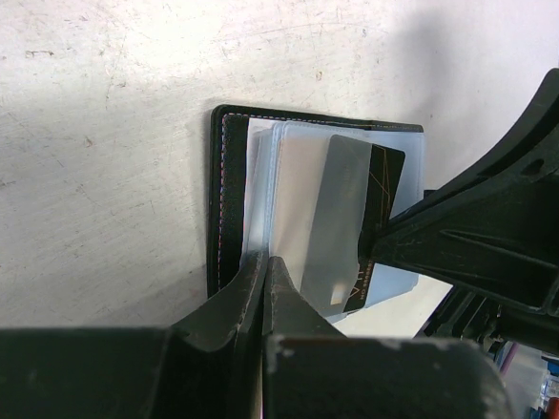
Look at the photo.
As far as I can tell, the point at (163, 243) is 12.6 cm from the camera.
The point at (498, 290) appears at a camera distance of 17.2 cm.
In camera coordinates, the point at (128, 12) has a depth of 11.1 cm.
The point at (7, 209) and the point at (163, 243) sit about 4.5 cm from each other.
The camera sees the point at (7, 209) at a depth of 9.5 cm.
From the lens, the point at (9, 183) is about 9.5 cm away.
